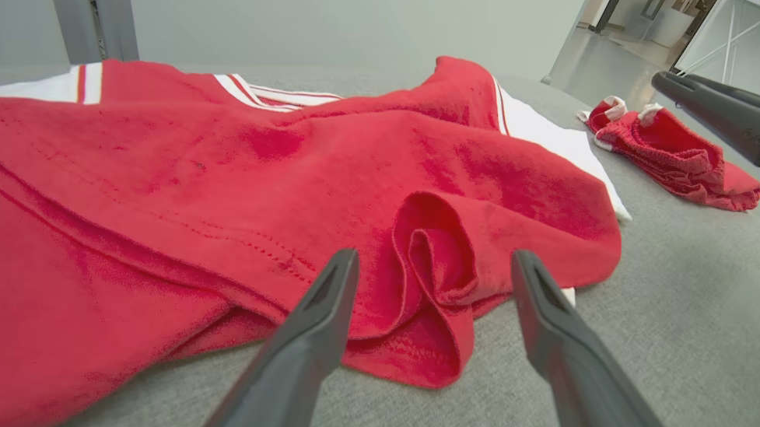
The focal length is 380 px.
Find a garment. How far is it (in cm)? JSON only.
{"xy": [680, 159], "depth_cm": 33.1}
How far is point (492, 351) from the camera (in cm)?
15.4
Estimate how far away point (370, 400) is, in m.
0.124
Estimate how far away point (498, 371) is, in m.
0.149
